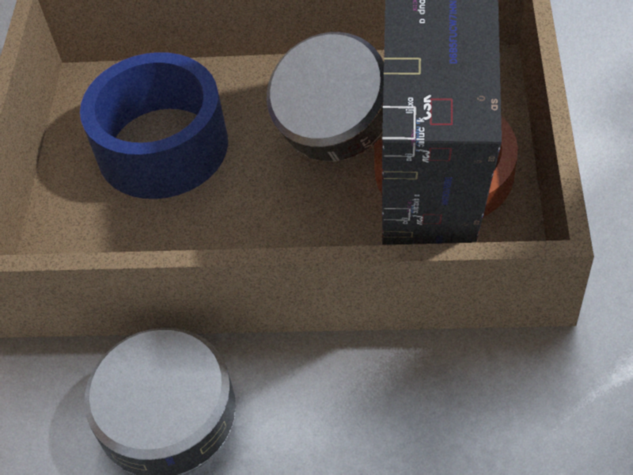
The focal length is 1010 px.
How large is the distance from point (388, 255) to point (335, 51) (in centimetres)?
17.5

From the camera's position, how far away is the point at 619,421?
1.926 feet

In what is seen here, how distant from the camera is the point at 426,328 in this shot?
633mm

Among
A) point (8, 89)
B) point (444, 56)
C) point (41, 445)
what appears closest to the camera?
point (444, 56)

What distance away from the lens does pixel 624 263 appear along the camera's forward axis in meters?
0.65

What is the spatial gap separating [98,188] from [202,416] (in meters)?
0.22

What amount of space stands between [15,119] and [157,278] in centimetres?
18.4

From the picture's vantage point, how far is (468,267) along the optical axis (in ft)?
1.89

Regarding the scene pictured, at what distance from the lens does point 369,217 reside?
684 millimetres

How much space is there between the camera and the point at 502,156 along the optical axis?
2.218ft

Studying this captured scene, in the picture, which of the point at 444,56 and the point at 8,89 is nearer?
the point at 444,56

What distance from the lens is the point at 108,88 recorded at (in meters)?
0.71

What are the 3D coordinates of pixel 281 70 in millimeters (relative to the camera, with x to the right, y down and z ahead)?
(-24, -115, 691)

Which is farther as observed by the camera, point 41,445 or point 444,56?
point 41,445

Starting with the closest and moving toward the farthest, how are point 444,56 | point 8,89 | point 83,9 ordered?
point 444,56 → point 8,89 → point 83,9

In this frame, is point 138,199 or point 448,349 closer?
point 448,349

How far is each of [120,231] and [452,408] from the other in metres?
0.26

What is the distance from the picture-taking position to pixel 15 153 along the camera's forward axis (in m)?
0.69

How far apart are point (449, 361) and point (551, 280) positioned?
8.2cm

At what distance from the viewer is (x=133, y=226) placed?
69.5 centimetres

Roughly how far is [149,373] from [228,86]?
26.5 centimetres

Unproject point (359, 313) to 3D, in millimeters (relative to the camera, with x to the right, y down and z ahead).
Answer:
(26, 46, 620)

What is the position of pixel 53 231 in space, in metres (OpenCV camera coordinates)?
(-0.182, -0.004, 0.698)
